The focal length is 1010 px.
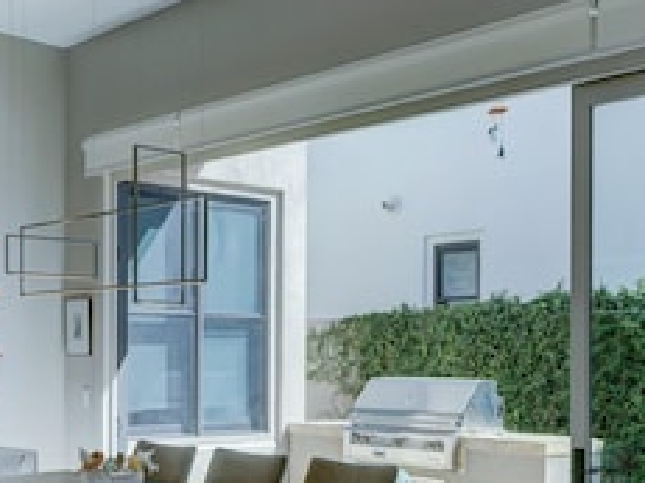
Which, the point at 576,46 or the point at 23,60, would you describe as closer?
the point at 576,46

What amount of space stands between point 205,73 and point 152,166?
85 cm

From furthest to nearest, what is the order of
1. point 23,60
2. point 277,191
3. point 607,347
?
point 277,191, point 23,60, point 607,347

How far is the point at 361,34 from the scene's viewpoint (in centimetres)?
519

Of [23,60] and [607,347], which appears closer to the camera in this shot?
[607,347]

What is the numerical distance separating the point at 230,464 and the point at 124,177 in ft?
9.19

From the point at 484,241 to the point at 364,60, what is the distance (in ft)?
11.6

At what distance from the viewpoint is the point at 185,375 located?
742cm

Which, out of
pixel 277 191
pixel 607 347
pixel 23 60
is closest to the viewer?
pixel 607 347

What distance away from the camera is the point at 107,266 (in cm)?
676

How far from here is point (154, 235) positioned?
7.32 metres

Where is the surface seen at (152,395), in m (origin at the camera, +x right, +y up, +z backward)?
(-1.22, -1.10, -7.12)

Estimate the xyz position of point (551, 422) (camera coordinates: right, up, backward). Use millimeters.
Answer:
(1574, -1277, -7199)

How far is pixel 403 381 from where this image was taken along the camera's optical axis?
25.0 feet

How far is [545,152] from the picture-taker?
26.8ft

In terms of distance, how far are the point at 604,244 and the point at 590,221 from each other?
0.12 m

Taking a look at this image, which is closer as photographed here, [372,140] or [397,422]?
[397,422]

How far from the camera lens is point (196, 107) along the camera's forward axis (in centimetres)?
604

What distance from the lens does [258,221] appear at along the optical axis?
811 cm

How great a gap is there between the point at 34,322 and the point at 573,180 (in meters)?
3.82

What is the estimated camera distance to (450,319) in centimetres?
793

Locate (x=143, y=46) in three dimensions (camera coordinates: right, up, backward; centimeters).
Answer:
(-114, 122, -649)

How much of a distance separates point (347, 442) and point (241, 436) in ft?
3.16
